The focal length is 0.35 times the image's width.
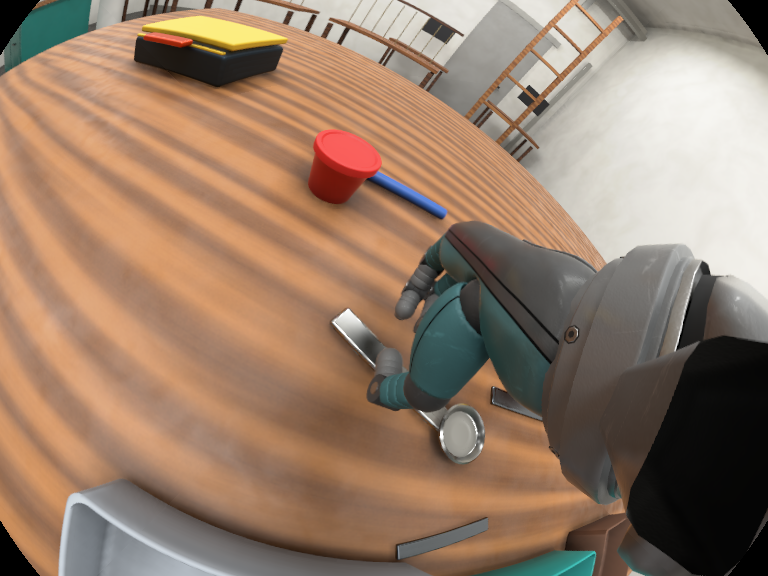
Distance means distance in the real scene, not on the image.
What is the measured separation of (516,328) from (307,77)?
590 mm

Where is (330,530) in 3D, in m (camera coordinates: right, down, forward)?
(-0.034, 0.152, 0.119)

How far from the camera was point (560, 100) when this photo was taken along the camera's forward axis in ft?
9.648

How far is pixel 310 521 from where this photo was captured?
0.118 metres

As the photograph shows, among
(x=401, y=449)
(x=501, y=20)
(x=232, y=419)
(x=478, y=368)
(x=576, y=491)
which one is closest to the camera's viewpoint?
(x=478, y=368)

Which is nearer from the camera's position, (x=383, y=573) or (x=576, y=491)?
(x=383, y=573)

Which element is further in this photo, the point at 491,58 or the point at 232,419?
the point at 491,58

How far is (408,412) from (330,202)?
0.672 feet

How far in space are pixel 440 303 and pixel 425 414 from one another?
133 mm

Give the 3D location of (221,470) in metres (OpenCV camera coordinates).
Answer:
(-0.093, 0.105, 0.110)

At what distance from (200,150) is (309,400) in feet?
0.852

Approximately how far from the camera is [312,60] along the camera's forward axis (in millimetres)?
494

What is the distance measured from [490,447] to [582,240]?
113.9cm

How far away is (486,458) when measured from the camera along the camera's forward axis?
20.1 centimetres

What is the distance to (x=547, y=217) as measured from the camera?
73.1 cm

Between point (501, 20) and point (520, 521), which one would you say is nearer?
point (520, 521)

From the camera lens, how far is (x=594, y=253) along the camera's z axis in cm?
102.5

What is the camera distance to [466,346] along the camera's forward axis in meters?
0.086

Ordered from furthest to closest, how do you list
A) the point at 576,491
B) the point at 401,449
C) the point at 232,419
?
the point at 576,491 > the point at 401,449 > the point at 232,419

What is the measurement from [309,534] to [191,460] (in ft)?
0.273

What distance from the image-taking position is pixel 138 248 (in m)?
0.140

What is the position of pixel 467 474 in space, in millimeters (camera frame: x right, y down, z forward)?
(71, 158, 184)

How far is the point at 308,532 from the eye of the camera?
11.3 centimetres
